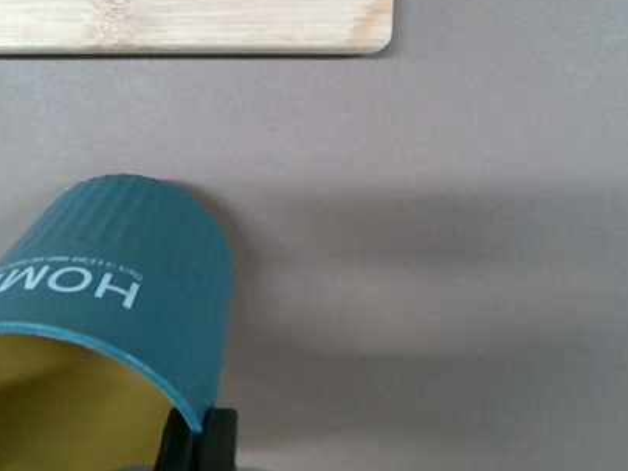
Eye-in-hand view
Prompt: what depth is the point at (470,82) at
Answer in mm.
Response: 234

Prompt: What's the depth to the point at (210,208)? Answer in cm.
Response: 23.7

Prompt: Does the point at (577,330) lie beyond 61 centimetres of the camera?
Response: No.

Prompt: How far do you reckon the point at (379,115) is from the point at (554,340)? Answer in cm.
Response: 11.6

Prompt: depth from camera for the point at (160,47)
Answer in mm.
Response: 215

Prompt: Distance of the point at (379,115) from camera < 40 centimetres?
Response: Yes.

